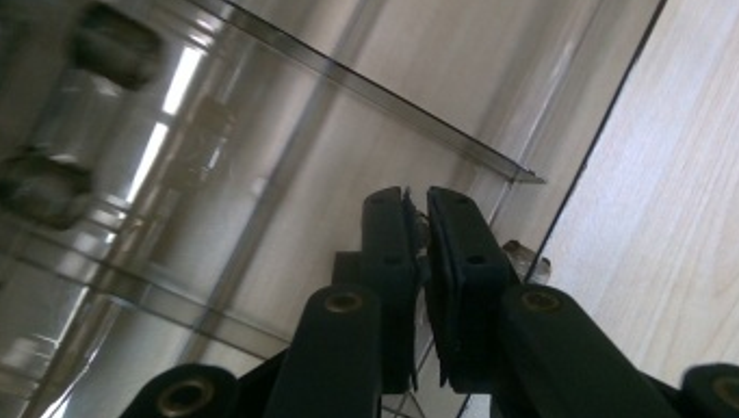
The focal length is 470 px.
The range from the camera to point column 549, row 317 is 6.8 cm.
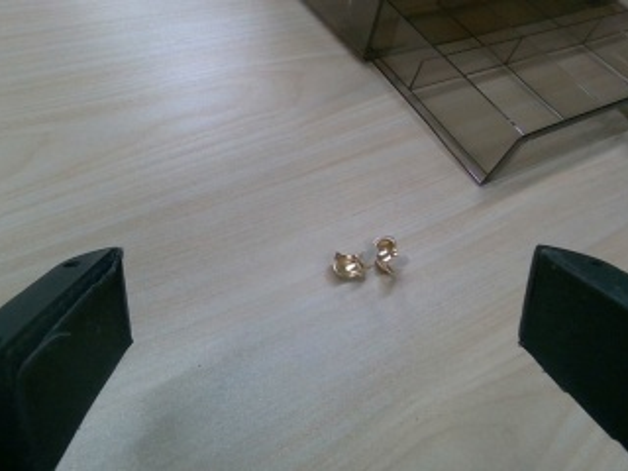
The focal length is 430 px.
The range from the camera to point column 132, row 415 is 12.1 cm.
